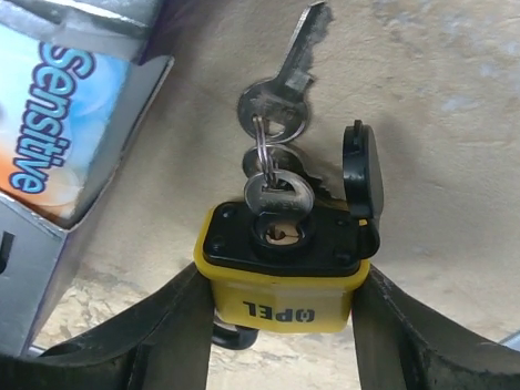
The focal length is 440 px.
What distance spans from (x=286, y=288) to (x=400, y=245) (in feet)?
0.162

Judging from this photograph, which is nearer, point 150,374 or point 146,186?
point 150,374

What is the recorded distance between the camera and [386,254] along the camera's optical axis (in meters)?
0.150

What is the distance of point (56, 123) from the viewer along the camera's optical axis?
8.5 centimetres

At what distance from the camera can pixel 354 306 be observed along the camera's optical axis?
127 mm

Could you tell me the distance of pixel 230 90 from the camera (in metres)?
0.119

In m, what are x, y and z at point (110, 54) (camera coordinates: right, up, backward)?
(-0.024, 0.023, -0.074)

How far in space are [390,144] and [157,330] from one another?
0.262ft

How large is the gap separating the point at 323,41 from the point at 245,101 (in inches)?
1.04

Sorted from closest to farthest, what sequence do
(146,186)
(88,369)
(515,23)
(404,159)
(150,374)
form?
(88,369)
(150,374)
(515,23)
(404,159)
(146,186)

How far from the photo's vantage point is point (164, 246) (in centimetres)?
16.4

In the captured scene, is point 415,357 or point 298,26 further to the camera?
point 298,26

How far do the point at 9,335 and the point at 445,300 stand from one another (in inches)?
5.98

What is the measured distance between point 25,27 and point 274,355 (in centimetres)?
17.1

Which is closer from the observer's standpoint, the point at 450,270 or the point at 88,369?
the point at 88,369

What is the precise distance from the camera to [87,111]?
0.083 metres

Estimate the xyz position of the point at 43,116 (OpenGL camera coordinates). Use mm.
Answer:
(-40, 15, -84)

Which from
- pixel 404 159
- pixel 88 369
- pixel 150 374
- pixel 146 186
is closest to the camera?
pixel 88 369

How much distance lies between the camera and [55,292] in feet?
0.443

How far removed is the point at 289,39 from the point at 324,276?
0.206 ft

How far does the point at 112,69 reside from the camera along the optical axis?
7.6 cm

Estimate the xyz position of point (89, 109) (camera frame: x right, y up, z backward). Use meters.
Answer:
(-0.031, 0.016, -0.083)

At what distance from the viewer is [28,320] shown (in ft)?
0.433
